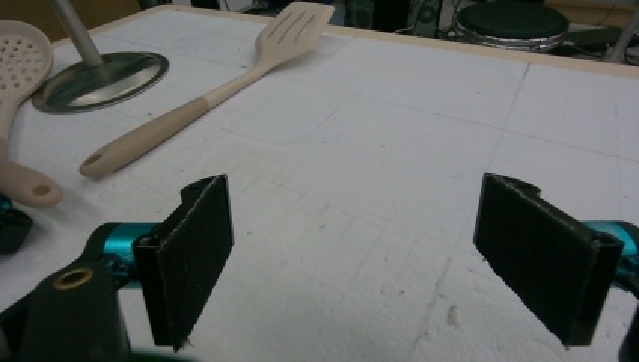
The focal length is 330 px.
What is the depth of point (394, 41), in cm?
39.1
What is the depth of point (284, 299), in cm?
16.8
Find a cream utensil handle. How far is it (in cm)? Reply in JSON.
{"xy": [136, 142], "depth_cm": 25.7}
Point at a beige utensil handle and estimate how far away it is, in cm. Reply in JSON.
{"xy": [27, 186], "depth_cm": 19.5}
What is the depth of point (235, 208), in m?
0.22
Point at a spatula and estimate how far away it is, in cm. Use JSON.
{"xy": [290, 35], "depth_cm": 36.3}
